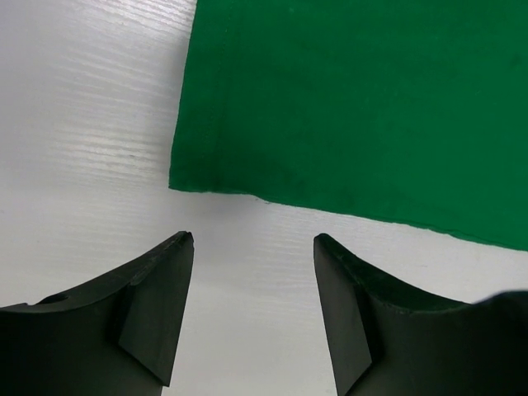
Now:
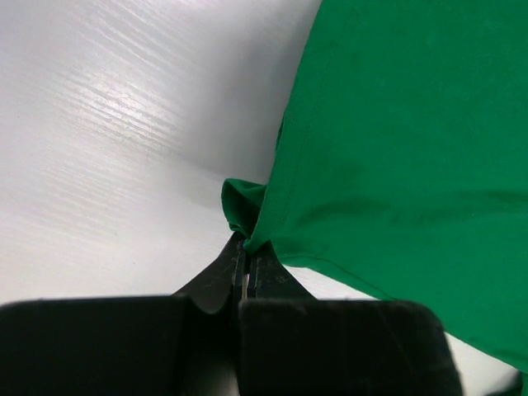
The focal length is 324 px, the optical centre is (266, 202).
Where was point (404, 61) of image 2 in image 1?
out of view
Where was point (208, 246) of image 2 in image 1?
[109, 205]
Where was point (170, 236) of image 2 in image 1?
[63, 203]
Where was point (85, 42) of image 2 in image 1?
out of view
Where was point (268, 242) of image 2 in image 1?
on the gripper
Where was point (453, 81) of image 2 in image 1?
out of view
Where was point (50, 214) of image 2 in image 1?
out of view
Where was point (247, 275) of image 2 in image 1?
on the gripper
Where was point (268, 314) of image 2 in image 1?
on the gripper
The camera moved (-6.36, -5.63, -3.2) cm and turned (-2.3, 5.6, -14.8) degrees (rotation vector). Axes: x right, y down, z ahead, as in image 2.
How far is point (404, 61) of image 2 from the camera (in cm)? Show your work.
Same point in image 1: out of view, so can't triangulate
Depth by eye ≈ 15.4 cm
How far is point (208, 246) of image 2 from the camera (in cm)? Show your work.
Same point in image 1: (109, 205)
Lens distortion: small
With the camera's turn undone = (109, 205) rotated by (2.3, -5.6, 14.8) degrees = (74, 145)
Disparity in x = 74 − 208 = -134 px
Pixels from centre = 74 − 266 = -192 px
Depth = (focal length × move right − pixels from centre × move ahead) ÷ disparity = (324 × (-6.36) − (-192) × (-3.2)) ÷ (-134) = (-2060.64 − 614.4) ÷ (-134) = -2675.04 ÷ (-134) = 20.0 cm
